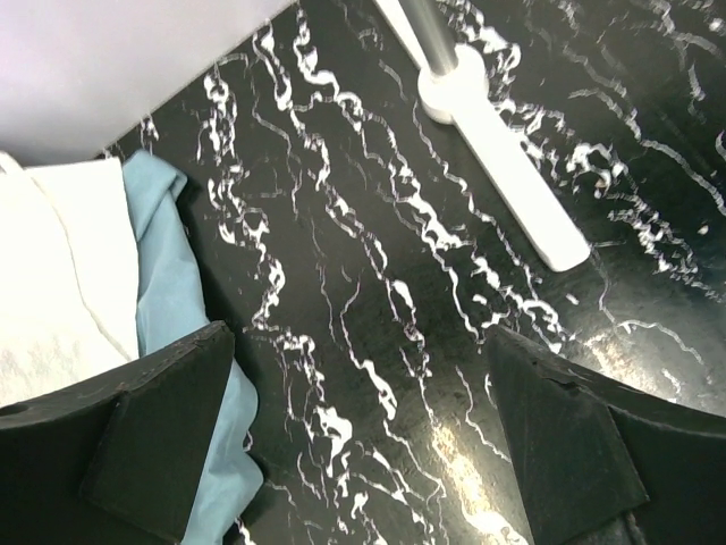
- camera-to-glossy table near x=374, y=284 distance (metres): 0.39
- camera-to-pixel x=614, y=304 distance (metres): 0.33
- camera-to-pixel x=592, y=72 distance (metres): 0.36
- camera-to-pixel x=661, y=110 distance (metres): 0.34
